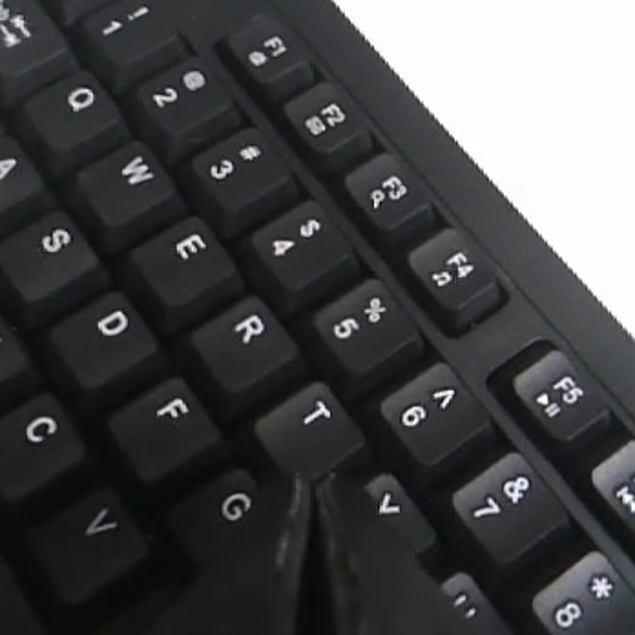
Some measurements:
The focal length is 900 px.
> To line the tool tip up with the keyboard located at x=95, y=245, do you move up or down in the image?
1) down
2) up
2) up
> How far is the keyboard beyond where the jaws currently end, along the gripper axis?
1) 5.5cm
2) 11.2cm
1) 5.5cm
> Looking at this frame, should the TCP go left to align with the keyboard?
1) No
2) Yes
2) Yes
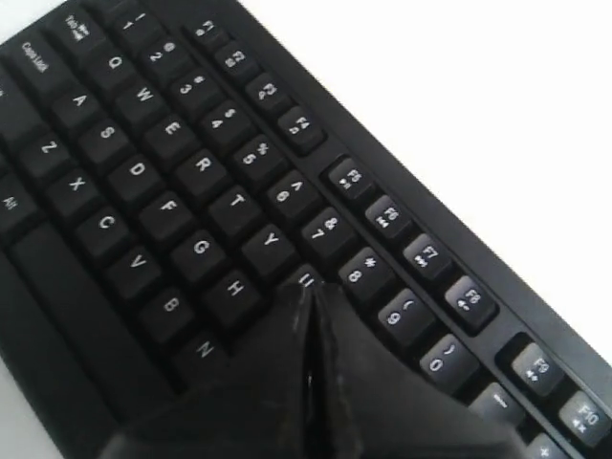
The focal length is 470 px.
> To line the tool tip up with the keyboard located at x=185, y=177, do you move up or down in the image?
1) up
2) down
1) up
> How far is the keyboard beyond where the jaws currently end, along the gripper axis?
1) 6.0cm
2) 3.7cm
1) 6.0cm
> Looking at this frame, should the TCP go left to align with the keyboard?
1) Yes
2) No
1) Yes
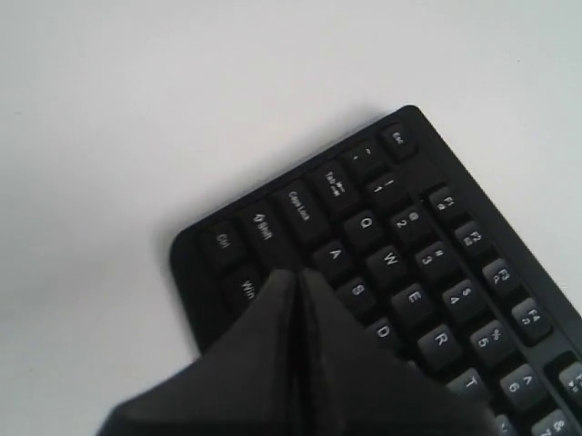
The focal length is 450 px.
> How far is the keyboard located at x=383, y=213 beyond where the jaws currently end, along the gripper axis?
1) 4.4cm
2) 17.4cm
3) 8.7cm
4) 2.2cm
3) 8.7cm
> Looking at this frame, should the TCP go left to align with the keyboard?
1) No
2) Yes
1) No
